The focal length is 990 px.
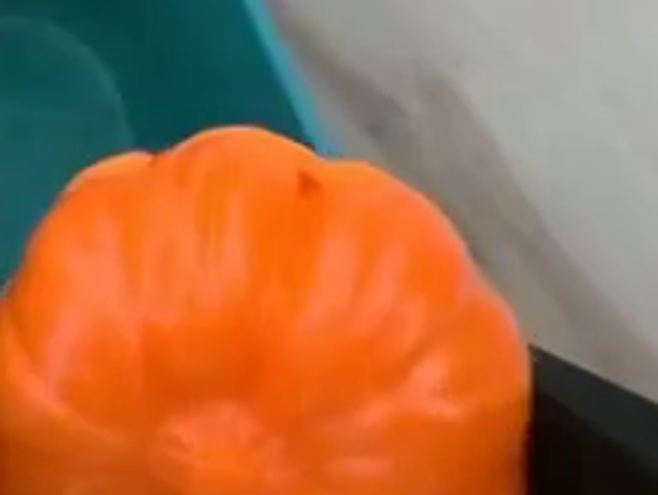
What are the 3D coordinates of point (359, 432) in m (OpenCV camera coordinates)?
(0.002, 0.015, 0.081)

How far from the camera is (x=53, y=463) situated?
7.9 centimetres

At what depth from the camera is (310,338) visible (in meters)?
0.08

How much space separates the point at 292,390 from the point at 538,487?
28mm

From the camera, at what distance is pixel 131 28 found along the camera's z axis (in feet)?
0.42

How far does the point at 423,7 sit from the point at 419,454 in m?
0.08

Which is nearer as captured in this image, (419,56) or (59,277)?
(59,277)

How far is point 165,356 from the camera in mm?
79

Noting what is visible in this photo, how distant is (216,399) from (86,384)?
0.035 feet

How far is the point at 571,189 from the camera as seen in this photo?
0.454 feet

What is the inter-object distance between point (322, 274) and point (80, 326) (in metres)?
0.02

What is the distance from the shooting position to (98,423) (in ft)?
0.26

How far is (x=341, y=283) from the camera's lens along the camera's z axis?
8.2 centimetres

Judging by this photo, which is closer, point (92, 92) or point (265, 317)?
point (265, 317)

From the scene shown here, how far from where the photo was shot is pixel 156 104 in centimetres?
13.3

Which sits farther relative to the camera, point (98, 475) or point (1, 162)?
point (1, 162)

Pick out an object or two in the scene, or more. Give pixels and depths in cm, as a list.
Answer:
- orange ball [253, 402]: 8.1 cm

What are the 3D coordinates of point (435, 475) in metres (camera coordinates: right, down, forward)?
(0.008, 0.018, 0.083)
